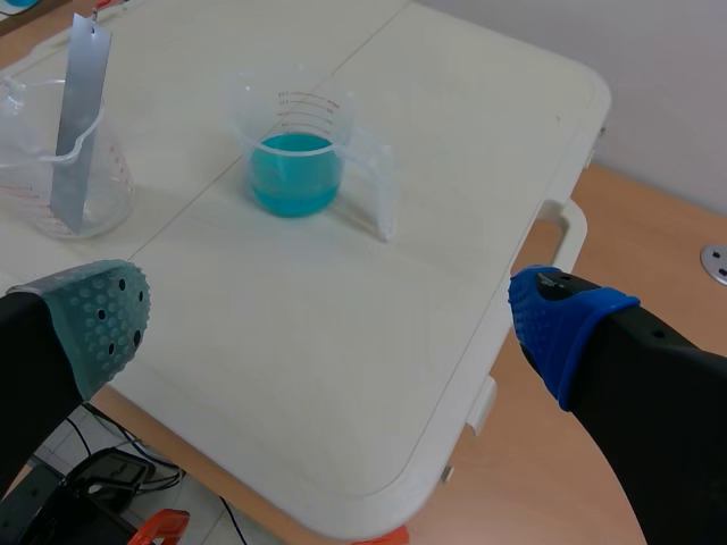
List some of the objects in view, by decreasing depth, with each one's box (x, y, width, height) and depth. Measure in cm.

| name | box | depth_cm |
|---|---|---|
| clear plastic measuring cup | [232, 65, 163, 176] | 37.5 |
| clear plastic measuring cup | [0, 77, 133, 161] | 32.3 |

